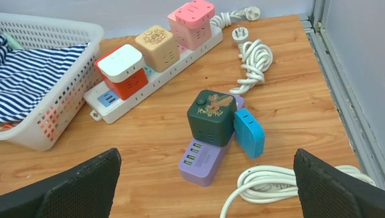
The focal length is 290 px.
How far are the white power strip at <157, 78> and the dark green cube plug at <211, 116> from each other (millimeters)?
197 millimeters.
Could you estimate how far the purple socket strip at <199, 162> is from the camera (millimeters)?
418 millimeters.
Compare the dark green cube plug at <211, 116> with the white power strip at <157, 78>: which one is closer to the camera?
The dark green cube plug.
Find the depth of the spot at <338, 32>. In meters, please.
0.57 meters.
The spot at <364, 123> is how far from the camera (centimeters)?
47 centimeters.
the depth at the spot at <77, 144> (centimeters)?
52 centimeters.
